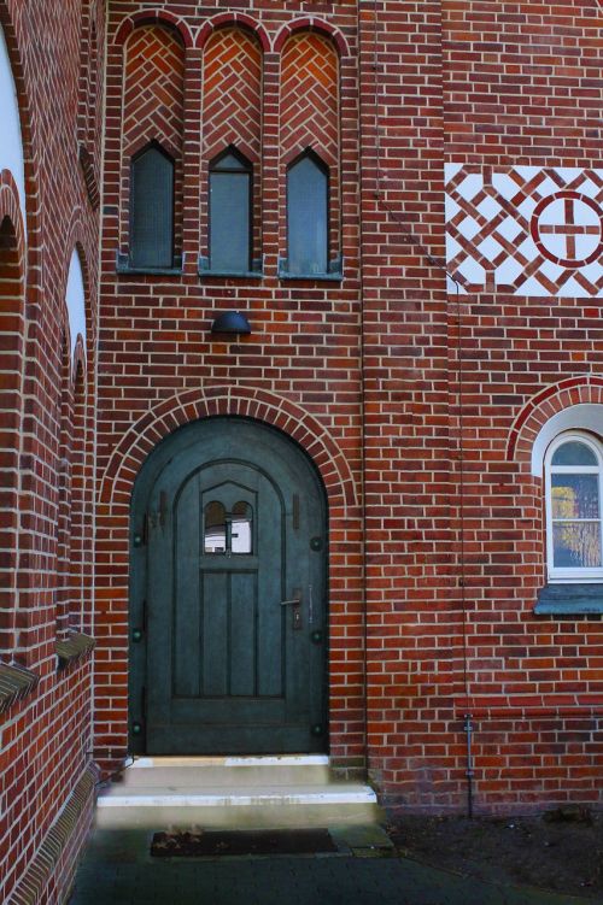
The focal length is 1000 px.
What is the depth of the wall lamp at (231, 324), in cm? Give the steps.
Edges: (212, 325), (250, 327)
Physical size ~ 27.9 cm
Size in pixels = sqrt((250 - 212)**2 + (327 - 325)**2) = 38 px
Distance from the camera = focal length * physical size / size in pixels = 1000 * 27.9 / 38 = 734.2 cm
